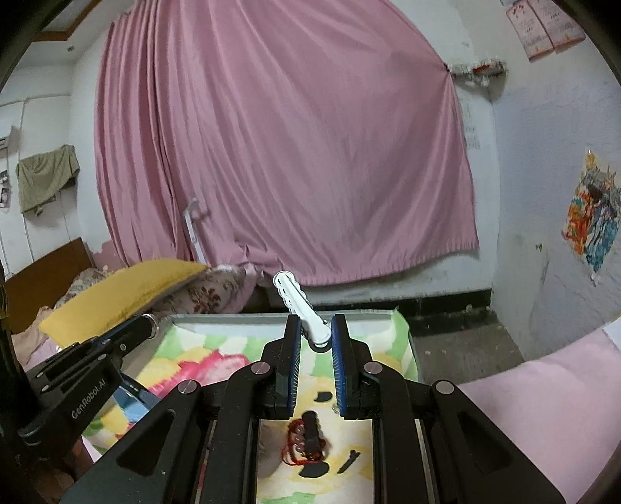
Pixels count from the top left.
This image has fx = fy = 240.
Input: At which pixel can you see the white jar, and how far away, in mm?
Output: White jar not found.
Input: Find the stiff white plastic hair clip. Give the pixel, then the depth in mm.
Output: (297, 306), 134 mm
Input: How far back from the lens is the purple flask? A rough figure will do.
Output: Not in view.
